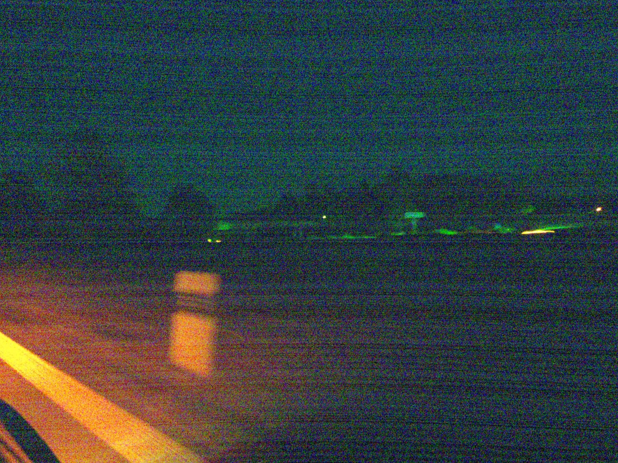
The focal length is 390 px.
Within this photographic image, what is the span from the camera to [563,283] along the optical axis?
9951 millimetres

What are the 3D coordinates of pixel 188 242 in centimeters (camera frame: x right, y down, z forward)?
(-2002, 183, 6479)

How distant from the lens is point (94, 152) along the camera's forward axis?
36258mm

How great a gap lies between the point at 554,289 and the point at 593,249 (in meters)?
16.8

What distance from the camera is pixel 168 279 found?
47.1 ft

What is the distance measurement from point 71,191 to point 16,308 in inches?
1275

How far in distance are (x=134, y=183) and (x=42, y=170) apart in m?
7.98

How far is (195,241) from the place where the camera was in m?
65.1

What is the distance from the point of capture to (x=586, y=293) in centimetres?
821

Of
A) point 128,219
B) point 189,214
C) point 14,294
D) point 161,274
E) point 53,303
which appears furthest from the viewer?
point 189,214

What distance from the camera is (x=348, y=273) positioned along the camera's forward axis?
1502 centimetres

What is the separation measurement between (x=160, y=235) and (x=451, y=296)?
2302 inches

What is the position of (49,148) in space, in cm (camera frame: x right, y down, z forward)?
(-2336, -731, 3552)

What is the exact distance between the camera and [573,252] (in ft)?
68.1

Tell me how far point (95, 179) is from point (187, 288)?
97.6ft

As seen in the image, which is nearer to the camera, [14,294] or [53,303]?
[53,303]

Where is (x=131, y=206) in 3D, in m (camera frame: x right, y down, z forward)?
(-16.90, -2.28, 37.31)

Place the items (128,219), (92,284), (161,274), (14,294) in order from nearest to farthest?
1. (14,294)
2. (92,284)
3. (161,274)
4. (128,219)

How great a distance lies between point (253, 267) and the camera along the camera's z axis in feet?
66.0

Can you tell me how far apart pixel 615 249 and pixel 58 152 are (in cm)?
4275

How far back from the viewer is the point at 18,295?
10.2 meters

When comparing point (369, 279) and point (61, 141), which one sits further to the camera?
point (61, 141)

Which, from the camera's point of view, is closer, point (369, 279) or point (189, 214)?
point (369, 279)
